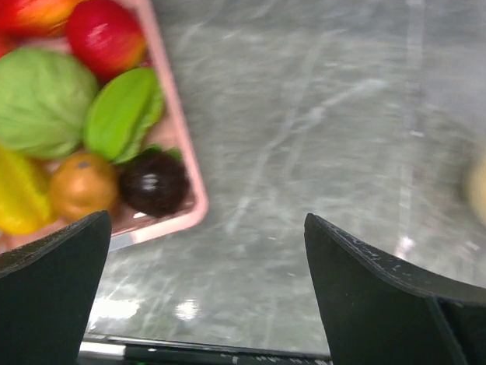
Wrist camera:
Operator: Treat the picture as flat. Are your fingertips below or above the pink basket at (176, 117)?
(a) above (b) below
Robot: (b) below
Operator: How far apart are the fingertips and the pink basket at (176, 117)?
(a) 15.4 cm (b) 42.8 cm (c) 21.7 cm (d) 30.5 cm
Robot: (a) 15.4 cm
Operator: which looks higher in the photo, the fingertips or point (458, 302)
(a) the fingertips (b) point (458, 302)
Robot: (a) the fingertips
